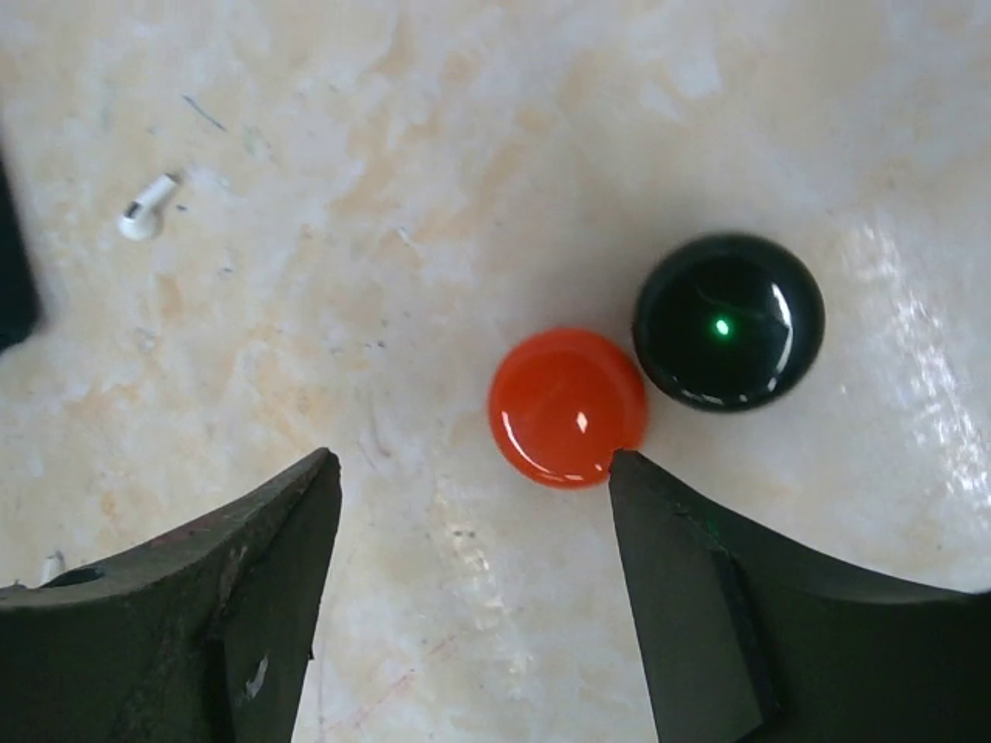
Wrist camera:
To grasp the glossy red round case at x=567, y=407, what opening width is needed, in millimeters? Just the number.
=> 47
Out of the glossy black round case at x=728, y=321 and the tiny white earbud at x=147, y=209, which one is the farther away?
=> tiny white earbud
